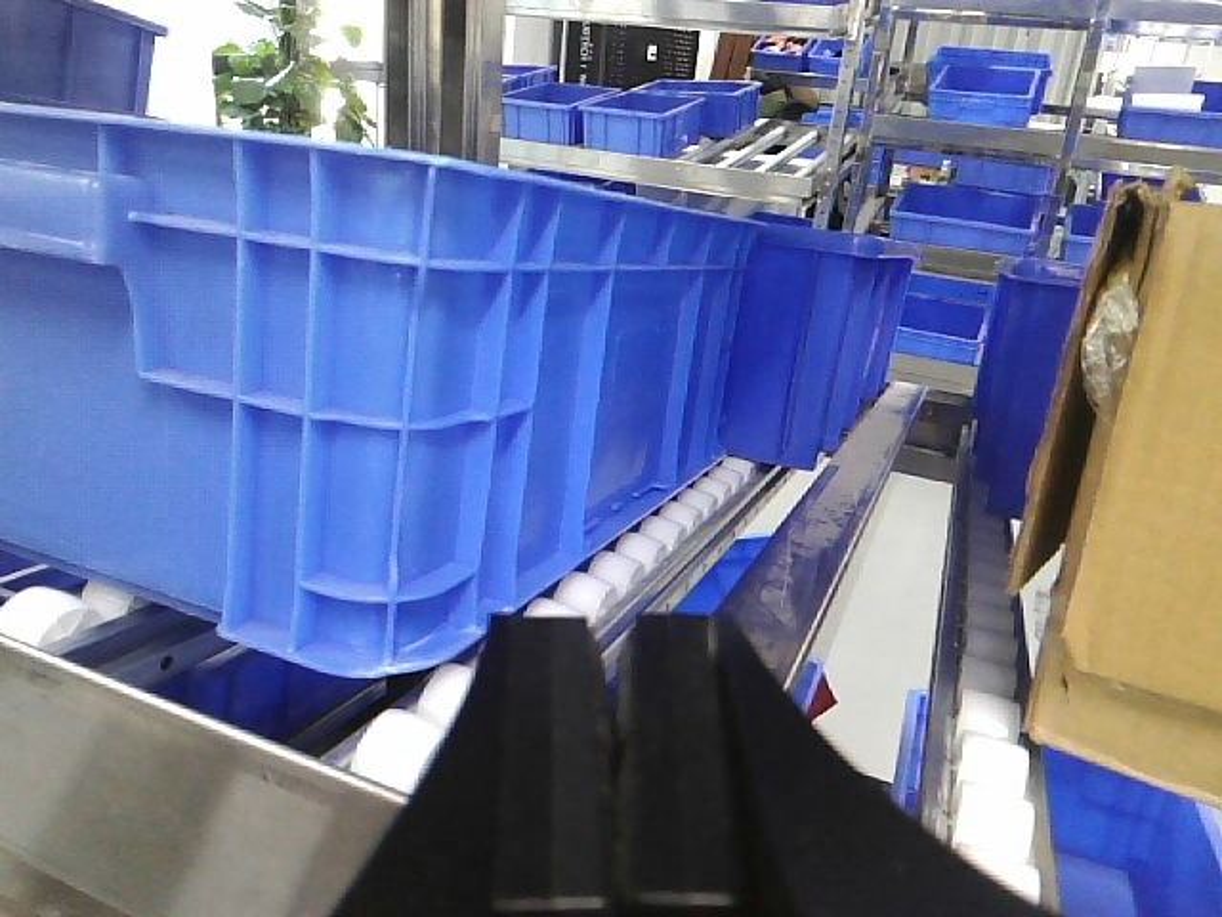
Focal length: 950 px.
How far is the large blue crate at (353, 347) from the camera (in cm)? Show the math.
Actual span ≈ 16.3 cm
Opposite edges: (310, 665), (380, 151)
Span in pixels = sqrt((380 - 310)^2 + (665 - 151)^2) = 519 px
Distance from the camera = focal length * actual span / span in pixels = 950 * 16.3 / 519 = 29.8 cm
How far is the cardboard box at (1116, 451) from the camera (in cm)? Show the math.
Actual span ≈ 20.0 cm
Opposite edges: (1116, 197), (1116, 767)
Span in pixels = 767 - 197 = 570 px
Distance from the camera = focal length * actual span / span in pixels = 950 * 20.0 / 570 = 33.3 cm
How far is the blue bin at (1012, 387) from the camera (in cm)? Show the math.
Actual span ≈ 15.6 cm
Opposite edges: (988, 485), (1044, 261)
Span in pixels = sqrt((1044 - 988)^2 + (485 - 261)^2) = 231 px
Distance from the camera = focal length * actual span / span in pixels = 950 * 15.6 / 231 = 64.2 cm
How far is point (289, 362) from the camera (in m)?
0.301
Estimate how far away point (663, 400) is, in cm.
53.3
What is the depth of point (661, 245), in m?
0.461
